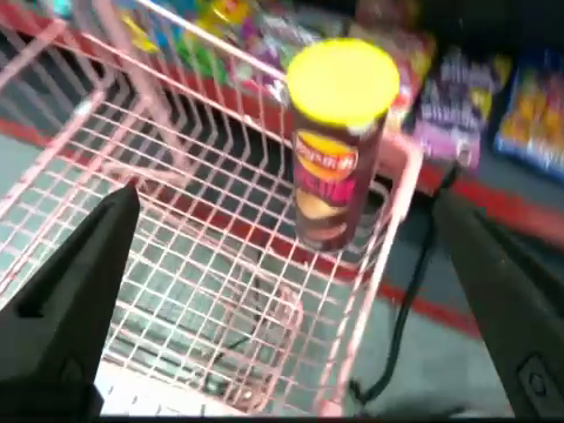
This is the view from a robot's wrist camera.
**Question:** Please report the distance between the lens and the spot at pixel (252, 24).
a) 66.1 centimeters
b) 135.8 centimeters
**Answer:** a) 66.1 centimeters

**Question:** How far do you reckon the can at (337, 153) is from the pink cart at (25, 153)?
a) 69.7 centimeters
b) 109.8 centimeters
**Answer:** b) 109.8 centimeters

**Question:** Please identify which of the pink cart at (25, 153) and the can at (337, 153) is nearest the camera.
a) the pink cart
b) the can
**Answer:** b) the can

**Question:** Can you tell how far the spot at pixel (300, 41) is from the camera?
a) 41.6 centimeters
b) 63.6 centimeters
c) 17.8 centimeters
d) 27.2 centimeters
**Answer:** b) 63.6 centimeters

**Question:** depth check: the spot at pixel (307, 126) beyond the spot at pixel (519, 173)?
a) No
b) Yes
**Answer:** a) No

